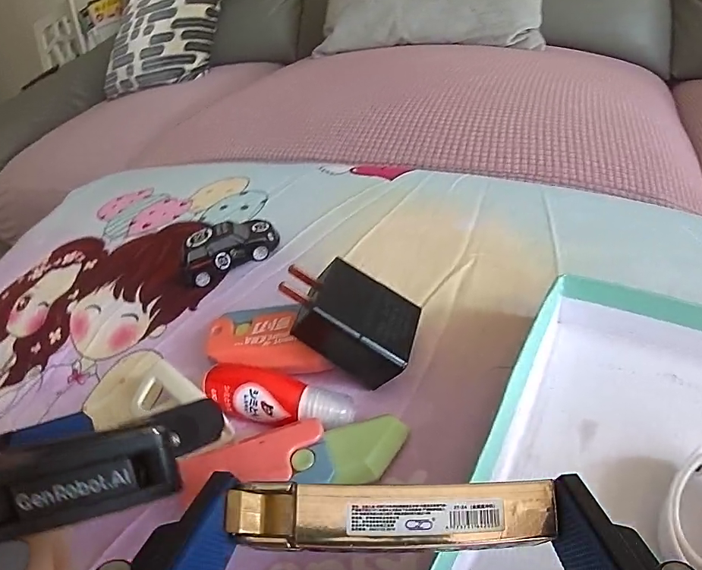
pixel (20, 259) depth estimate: 44.1 centimetres.
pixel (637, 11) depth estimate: 62.9 centimetres.
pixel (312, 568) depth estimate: 16.1 centimetres.
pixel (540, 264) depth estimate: 25.9 centimetres.
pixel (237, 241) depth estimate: 31.1 centimetres.
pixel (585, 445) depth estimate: 16.9 centimetres.
